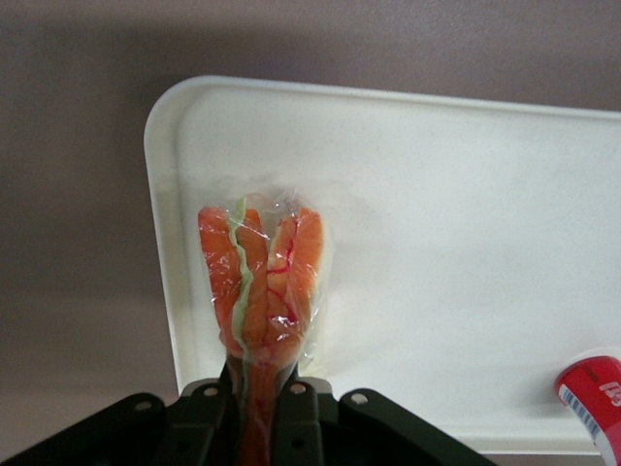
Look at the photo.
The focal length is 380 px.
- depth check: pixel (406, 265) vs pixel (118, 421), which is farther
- Pixel (406, 265)
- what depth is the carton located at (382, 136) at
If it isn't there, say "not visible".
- not visible
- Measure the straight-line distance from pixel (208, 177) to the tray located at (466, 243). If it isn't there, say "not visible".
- 14.5 centimeters
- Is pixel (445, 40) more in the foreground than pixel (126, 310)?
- Yes
